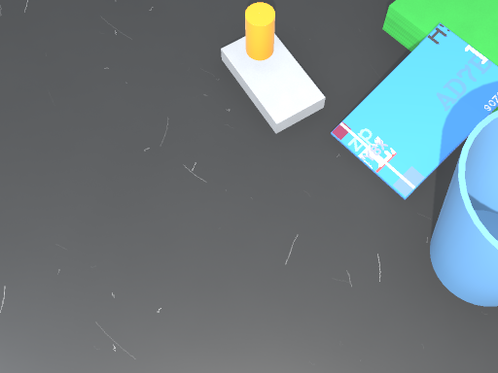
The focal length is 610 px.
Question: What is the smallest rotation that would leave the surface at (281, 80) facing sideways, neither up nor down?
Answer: 90°

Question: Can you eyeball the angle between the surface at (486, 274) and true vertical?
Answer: 7°

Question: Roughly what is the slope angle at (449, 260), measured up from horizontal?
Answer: 83°

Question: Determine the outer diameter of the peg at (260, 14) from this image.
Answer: 1.9 centimeters

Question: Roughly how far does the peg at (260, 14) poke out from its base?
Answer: 3.6 centimeters

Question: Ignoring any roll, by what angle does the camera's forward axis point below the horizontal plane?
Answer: 66°

